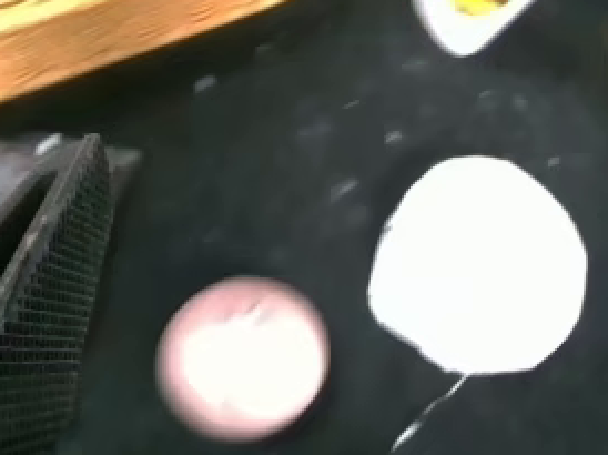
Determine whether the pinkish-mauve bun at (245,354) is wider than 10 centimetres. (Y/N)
N

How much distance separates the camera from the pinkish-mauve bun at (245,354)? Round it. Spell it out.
Twenty-eight centimetres

